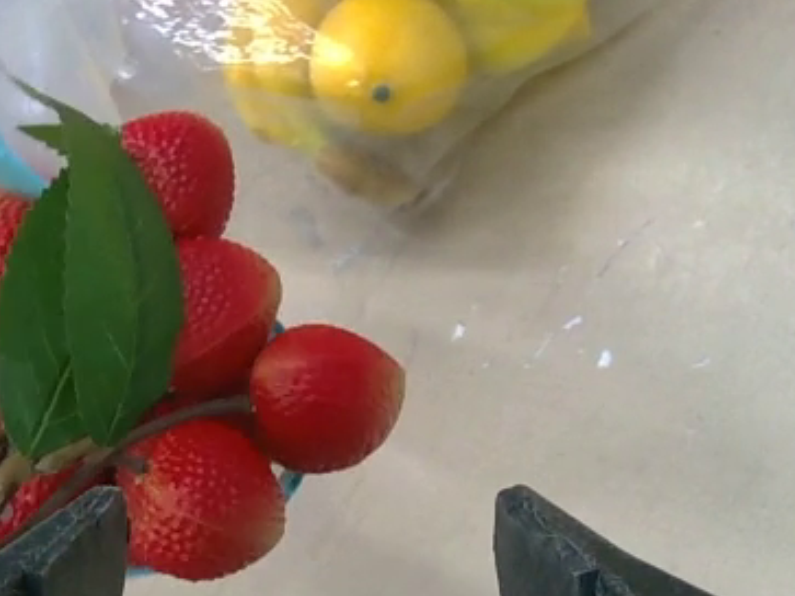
The gap from the gripper tips to the bag seen at (369, 14) is around 251 mm.
The green leaf seen at (36, 404) lies at roughly 171 mm from the camera.
Compared with the jaws, the green leaf seen at (36, 404) is off to the left.
